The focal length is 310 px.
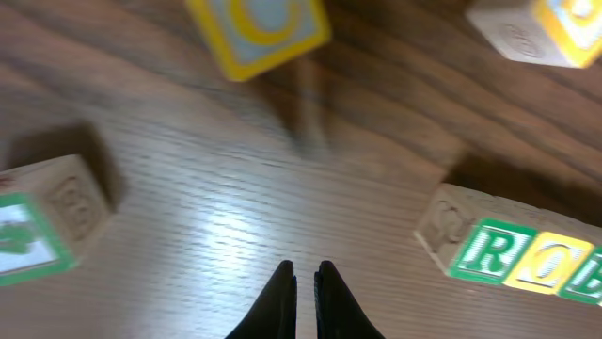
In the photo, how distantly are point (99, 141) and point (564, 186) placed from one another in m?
0.21

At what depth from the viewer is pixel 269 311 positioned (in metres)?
0.07

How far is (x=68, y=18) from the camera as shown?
0.10m

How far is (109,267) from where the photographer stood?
0.14 meters

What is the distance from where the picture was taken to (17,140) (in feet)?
0.36

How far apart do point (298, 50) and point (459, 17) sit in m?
0.07

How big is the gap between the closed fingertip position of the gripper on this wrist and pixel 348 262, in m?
0.07

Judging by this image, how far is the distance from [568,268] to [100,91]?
0.20m

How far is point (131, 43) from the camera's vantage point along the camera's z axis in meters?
0.10

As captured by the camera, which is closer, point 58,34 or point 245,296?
point 58,34

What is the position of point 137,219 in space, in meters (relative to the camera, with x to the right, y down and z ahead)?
(-0.071, 0.021, 0.130)

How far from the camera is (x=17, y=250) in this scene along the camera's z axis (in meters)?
0.10

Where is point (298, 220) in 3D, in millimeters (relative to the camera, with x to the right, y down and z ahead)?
(-2, 23, 141)

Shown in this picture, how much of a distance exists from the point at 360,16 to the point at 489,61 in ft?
0.19

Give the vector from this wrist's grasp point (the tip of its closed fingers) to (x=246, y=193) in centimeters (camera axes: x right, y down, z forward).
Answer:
(-2.3, -2.4, 3.6)

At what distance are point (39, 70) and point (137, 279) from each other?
0.310 feet

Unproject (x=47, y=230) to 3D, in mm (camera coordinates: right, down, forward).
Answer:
(-79, 19, 94)

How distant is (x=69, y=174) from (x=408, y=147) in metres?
0.13

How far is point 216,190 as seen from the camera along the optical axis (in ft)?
0.42

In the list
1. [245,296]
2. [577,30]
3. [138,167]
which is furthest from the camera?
[245,296]

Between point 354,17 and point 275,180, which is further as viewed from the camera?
point 275,180

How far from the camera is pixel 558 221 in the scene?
14.3cm

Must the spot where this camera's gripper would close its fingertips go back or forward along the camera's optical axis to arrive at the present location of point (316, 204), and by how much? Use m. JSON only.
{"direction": "forward", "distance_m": 0.043}

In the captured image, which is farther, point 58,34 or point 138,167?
point 138,167

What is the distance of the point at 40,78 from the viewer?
4.06 inches

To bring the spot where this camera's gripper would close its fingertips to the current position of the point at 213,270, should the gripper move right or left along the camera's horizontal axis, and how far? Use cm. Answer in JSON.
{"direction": "left", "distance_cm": 4.2}

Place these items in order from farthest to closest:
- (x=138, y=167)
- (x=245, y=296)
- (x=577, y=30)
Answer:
(x=245, y=296), (x=138, y=167), (x=577, y=30)
